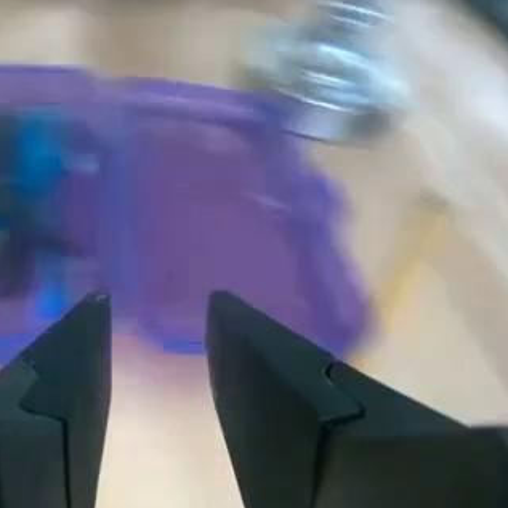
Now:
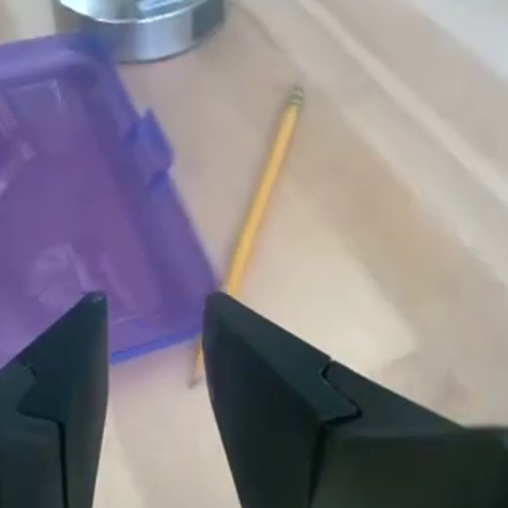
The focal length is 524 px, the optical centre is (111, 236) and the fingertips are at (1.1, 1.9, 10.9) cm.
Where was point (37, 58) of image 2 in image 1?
[226, 106]
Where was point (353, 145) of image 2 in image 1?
[477, 253]
